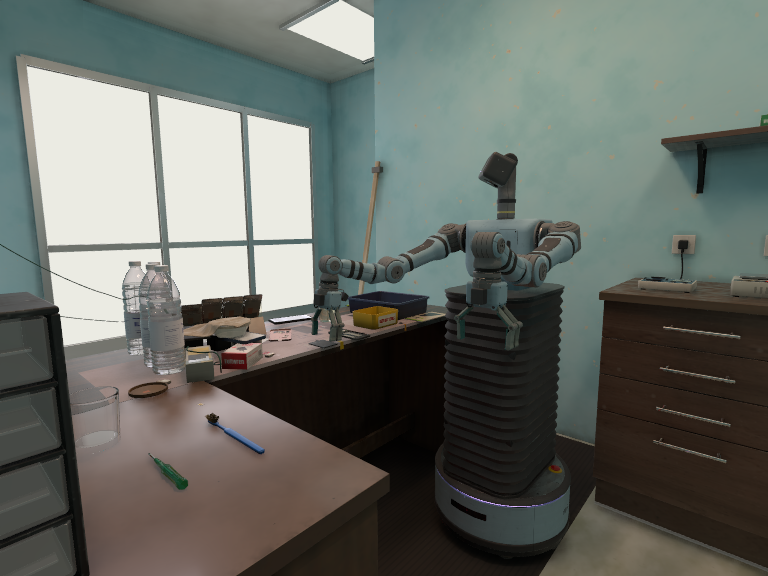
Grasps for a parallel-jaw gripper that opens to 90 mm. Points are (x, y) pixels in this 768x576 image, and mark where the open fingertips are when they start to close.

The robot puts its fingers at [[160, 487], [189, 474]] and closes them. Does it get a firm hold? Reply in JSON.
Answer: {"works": true}

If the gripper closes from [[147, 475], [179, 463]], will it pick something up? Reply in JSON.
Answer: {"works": true}

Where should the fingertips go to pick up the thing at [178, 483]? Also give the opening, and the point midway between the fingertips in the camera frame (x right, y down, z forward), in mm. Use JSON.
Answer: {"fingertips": [[157, 479], [180, 469]], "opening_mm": 35, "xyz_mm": [-330, 286, 642]}

